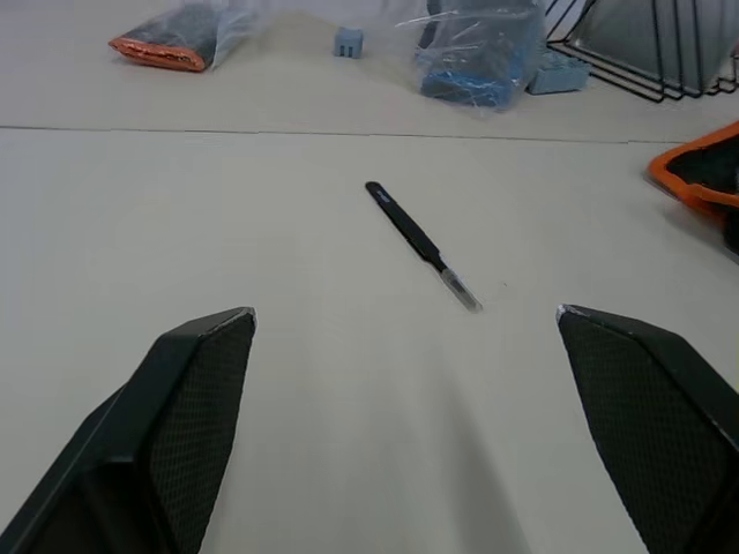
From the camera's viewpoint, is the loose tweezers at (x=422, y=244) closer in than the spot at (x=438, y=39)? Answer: yes
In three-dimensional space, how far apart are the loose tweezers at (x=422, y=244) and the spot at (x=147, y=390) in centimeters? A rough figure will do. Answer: roughly 17 centimeters
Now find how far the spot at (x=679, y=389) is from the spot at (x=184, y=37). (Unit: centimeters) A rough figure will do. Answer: roughly 41 centimeters
